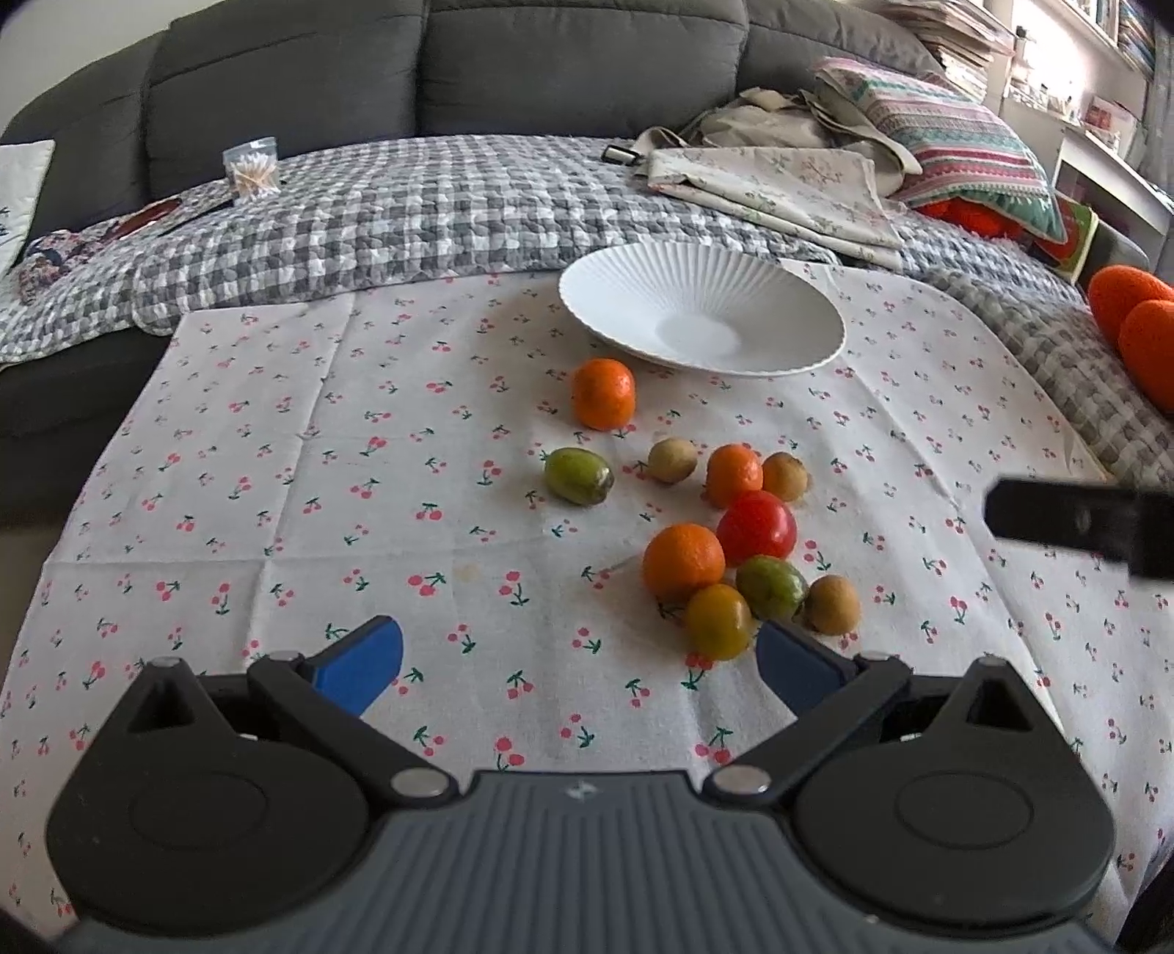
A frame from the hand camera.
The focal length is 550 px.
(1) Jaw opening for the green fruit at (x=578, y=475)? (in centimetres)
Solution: For the green fruit at (x=578, y=475), the width is 3.6 centimetres.
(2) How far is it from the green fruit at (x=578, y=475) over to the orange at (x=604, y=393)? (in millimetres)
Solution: The segment joining the green fruit at (x=578, y=475) and the orange at (x=604, y=393) has a length of 59 millimetres.
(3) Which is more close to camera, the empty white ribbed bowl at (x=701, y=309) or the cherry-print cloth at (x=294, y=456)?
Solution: Comparing the empty white ribbed bowl at (x=701, y=309) and the cherry-print cloth at (x=294, y=456), the smaller distance from the camera belongs to the cherry-print cloth.
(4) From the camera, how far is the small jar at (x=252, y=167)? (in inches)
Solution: The small jar at (x=252, y=167) lies at roughly 19.5 inches from the camera.
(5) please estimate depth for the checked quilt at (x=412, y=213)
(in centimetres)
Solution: The checked quilt at (x=412, y=213) lies at roughly 45.4 centimetres from the camera.
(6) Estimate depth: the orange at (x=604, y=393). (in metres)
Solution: The orange at (x=604, y=393) sits 0.306 metres from the camera.
